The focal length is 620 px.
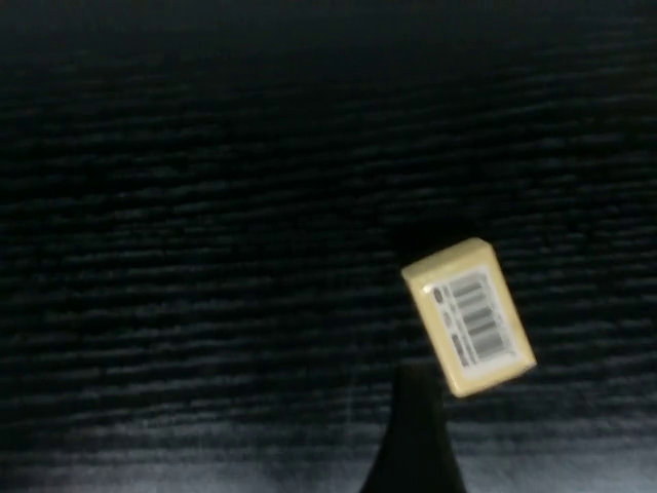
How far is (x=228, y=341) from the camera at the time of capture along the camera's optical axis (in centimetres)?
17.4

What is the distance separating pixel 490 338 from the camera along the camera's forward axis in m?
0.159

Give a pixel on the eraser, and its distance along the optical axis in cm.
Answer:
(470, 316), 15.8 cm

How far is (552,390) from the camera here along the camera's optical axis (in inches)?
6.97

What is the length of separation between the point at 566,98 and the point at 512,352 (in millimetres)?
69

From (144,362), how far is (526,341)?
0.103 m

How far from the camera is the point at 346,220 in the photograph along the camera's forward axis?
0.558ft

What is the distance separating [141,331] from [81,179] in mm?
44

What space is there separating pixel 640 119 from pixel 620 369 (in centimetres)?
6.9

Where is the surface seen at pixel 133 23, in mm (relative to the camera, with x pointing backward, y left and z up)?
(-162, 49, 61)

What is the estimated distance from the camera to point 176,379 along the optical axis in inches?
6.87

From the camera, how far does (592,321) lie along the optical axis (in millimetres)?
176

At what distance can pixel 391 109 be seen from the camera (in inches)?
6.56

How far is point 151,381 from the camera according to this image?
6.86 inches

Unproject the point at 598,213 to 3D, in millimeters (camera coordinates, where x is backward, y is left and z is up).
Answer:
(-172, -75, 13)
